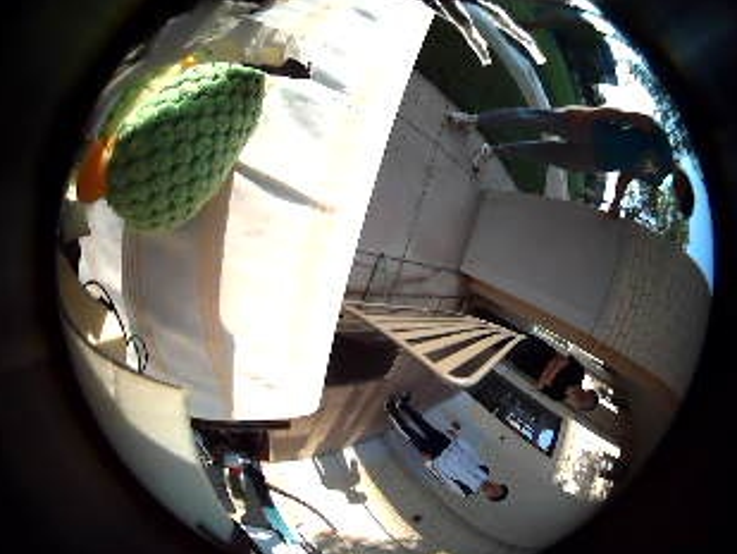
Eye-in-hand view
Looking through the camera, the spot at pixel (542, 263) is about 0.86 metres away.
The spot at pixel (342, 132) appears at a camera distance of 0.09 metres.
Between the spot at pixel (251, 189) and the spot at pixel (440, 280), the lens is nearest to the spot at pixel (251, 189).
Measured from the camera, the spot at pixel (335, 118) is 0.08 metres away.
